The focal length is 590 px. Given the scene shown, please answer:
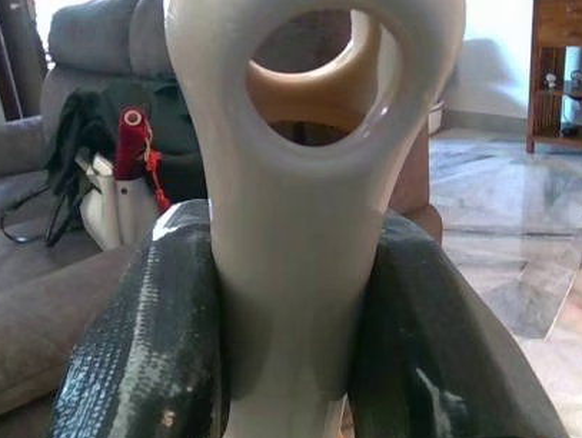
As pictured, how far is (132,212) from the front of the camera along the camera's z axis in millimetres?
927

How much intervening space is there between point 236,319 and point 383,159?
1.09 inches

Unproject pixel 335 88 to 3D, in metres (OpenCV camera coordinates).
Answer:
(0.005, -0.016, 0.071)

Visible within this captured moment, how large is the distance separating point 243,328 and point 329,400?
2.1cm

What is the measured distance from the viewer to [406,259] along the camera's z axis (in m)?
0.078

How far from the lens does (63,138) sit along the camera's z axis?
1071 millimetres

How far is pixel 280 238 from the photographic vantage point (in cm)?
6.6

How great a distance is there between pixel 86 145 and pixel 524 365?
1.058 metres

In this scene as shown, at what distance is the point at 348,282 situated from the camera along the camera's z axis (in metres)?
0.072

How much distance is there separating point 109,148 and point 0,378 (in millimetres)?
461

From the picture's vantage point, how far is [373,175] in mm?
65

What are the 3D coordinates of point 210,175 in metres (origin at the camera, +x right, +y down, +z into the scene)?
(-0.010, -0.005, 0.068)

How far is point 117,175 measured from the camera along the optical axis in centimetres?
91.8

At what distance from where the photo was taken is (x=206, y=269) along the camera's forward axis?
7.2 centimetres

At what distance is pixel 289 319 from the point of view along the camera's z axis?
7.3cm

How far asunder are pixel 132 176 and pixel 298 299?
88.9 cm

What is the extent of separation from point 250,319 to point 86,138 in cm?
103.9

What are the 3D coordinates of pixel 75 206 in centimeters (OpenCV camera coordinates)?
(-40.5, -2.3, 105.9)
